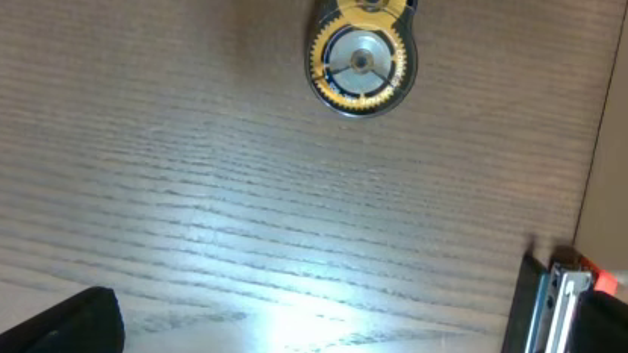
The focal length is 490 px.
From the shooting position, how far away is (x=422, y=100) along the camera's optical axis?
8.48 inches

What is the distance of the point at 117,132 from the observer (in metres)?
0.216

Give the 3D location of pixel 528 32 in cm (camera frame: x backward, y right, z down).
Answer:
(-20.8, 9.5, -6.4)

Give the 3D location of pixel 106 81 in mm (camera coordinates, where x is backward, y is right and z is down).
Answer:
(-210, -87, -41)

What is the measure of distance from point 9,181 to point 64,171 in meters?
0.024

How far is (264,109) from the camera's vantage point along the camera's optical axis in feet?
0.704

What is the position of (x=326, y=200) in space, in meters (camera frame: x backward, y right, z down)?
(-0.226, 0.006, 0.011)

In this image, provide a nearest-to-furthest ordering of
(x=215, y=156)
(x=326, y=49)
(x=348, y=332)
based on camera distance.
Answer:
(x=326, y=49) → (x=215, y=156) → (x=348, y=332)

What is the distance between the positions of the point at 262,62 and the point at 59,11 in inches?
3.33

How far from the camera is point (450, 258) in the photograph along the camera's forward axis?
9.28 inches

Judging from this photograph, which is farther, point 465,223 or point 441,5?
point 465,223

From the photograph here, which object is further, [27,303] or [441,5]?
[27,303]

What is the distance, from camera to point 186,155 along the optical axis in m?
0.219

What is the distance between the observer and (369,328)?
244 mm

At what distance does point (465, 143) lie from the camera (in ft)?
0.725

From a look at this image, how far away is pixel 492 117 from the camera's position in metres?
0.218

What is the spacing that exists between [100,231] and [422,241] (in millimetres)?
147

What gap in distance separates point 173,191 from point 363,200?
86 millimetres

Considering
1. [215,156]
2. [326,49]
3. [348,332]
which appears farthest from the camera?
[348,332]

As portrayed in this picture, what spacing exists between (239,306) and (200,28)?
0.129m

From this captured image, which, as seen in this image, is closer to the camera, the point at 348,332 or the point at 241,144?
the point at 241,144

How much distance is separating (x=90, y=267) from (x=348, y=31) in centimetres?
15.7

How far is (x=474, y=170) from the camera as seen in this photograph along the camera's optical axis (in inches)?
8.84
